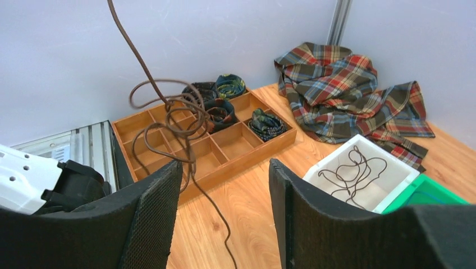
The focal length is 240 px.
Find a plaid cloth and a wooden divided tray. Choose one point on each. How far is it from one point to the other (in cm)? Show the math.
Plaid cloth: pixel (341, 107), depth: about 59.9 cm
Wooden divided tray: pixel (223, 156), depth: about 48.6 cm
Gap in the image plane: about 30.8 cm
Depth gap = 59.9 - 48.6 = 11.3 cm
Distance = sqrt(gap in the image plane^2 + depth gap^2) = sqrt(30.8^2 + 11.3^2) = 32.8 cm
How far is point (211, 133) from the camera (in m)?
0.534
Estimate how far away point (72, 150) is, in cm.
56.4
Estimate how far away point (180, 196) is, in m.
0.444
